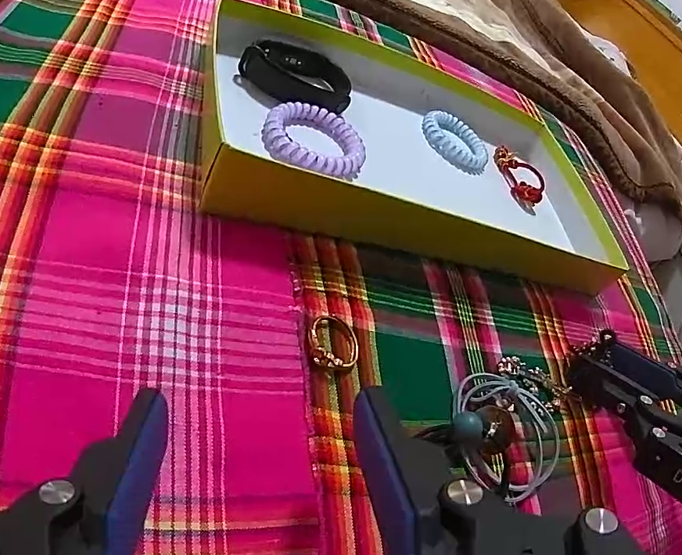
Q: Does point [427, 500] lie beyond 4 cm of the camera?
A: Yes
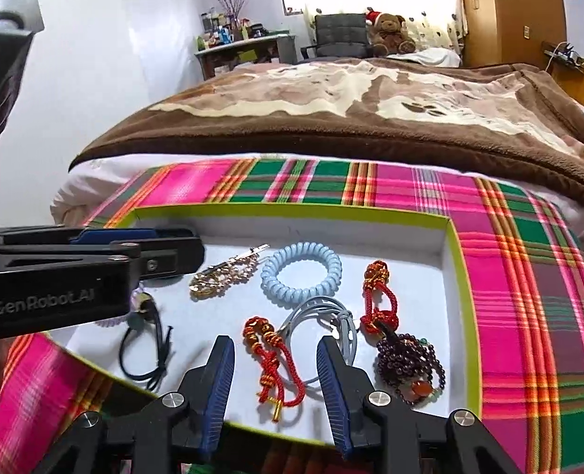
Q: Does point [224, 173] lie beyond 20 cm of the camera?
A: Yes
